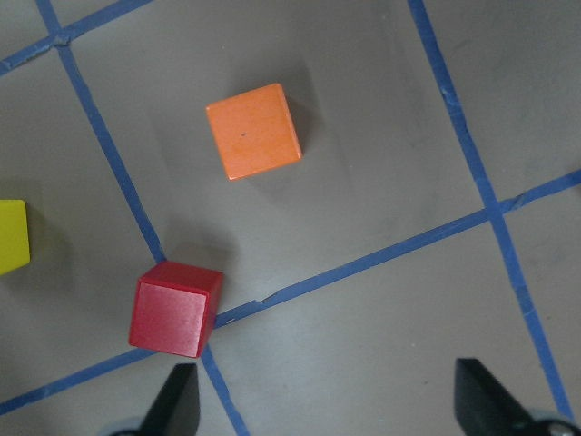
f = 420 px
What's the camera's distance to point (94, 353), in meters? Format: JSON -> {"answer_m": 0.337}
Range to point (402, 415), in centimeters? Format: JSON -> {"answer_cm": 33.4}
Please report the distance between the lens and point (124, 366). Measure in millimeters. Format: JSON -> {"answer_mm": 337}
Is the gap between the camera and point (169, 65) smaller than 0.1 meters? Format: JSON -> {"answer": false}
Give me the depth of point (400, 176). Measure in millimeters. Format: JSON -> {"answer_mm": 303}
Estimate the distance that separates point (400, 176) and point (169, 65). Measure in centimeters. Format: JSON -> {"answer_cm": 18.2}
